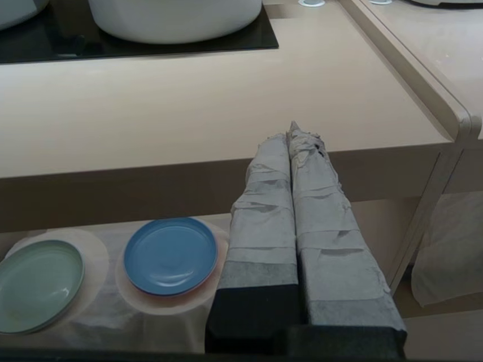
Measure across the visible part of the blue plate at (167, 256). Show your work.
Real size ≈ 18.7 cm
Opposite edges: (124, 260), (216, 253)
Apparent size = sqrt((216 - 124)^2 + (260 - 253)^2) = 92 px
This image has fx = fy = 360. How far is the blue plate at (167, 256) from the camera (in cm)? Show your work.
Distance from the camera = focal length * real size / apparent size = 360 * 18.7 / 92 = 73.2 cm
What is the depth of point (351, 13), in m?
0.697
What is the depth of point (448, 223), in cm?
71.4
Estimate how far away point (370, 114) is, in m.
0.448
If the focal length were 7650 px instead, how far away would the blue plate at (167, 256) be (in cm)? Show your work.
Distance from the camera = focal length * real size / apparent size = 7650 * 18.7 / 92 = 1554.9 cm
